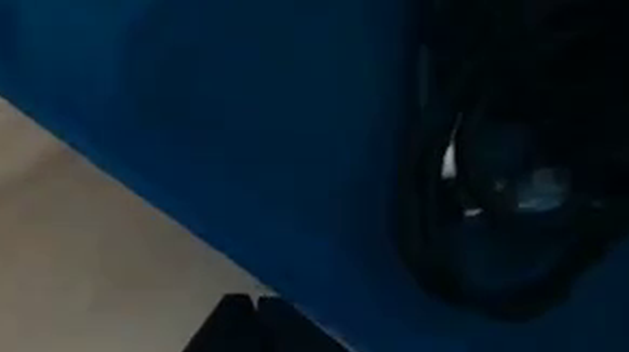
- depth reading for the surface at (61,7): 16.2 centimeters
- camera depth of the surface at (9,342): 17.0 centimeters
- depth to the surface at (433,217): 16.9 centimeters
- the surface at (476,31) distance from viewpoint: 17.0 centimeters
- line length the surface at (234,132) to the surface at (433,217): 5.1 centimeters
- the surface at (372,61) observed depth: 17.5 centimeters
